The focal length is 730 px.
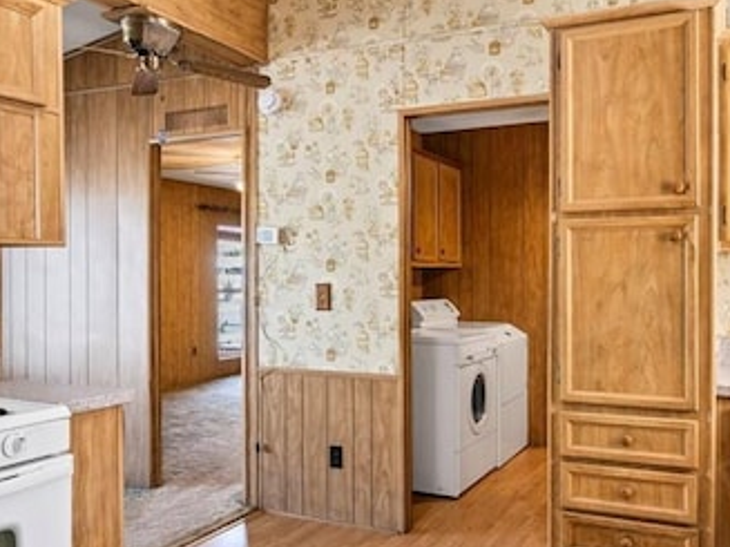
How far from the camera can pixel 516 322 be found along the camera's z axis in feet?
17.8

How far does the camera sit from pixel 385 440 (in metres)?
3.73

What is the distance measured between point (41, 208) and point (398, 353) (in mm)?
1910

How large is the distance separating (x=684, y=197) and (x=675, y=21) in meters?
0.57

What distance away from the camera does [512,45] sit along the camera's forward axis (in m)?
3.49

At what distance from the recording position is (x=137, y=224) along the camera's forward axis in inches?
179

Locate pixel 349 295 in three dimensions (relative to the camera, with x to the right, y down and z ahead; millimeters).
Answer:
(-75, 124, 3878)

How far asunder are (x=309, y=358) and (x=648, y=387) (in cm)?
203

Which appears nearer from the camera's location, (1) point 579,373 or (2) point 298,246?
(1) point 579,373

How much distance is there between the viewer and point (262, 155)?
414 centimetres

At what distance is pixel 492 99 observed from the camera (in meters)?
3.53

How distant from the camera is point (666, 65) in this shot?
2.38 m

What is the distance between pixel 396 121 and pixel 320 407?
154 cm

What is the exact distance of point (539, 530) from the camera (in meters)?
3.64

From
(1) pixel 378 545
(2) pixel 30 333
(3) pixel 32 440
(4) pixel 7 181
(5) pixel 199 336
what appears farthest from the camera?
(5) pixel 199 336

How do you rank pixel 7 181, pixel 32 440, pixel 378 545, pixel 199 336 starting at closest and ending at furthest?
pixel 32 440 → pixel 7 181 → pixel 378 545 → pixel 199 336

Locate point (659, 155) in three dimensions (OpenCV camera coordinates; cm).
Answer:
(97, -39, 238)

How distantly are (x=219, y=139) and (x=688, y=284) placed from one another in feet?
9.88

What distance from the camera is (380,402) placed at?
3.76 meters

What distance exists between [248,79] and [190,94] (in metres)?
1.29

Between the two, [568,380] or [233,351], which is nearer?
[568,380]

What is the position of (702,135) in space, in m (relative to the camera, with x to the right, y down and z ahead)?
(1.08, -0.44, 2.31)

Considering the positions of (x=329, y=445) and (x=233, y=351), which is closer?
(x=329, y=445)
